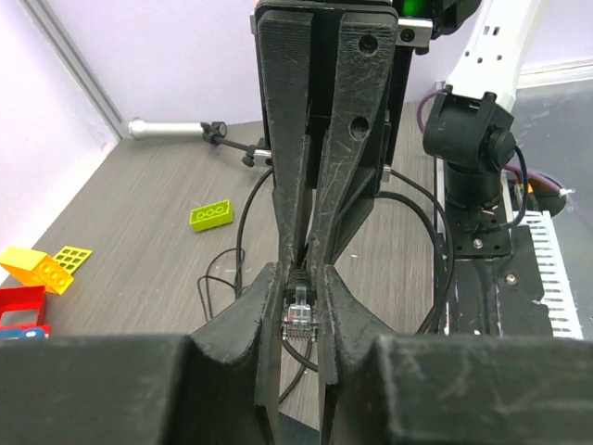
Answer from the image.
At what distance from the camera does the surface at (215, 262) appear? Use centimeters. Approx. 57.0 centimeters
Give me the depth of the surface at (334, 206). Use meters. Approx. 0.170 meters
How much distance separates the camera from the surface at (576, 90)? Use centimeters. Approx. 60.1 centimeters
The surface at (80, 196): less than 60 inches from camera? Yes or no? Yes
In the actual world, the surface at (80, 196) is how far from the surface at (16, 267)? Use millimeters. Approx. 250 millimeters
